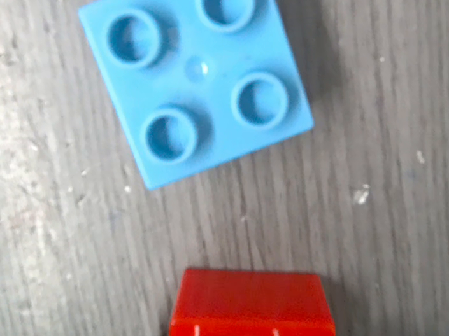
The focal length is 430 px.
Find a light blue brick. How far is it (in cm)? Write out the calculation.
Position in the image: (190, 45)
Opposite edges: (111, 99), (284, 32)
Span in the image = √((284 - 111)² + (99 - 32)²) = 186 px
True span ≈ 3.1 cm
Depth = focal length · true span / span in the image = 430 · 3.1 / 186 = 7.2 cm
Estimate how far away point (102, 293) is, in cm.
9.7
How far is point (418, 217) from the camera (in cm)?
9.7
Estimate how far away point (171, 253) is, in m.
0.096
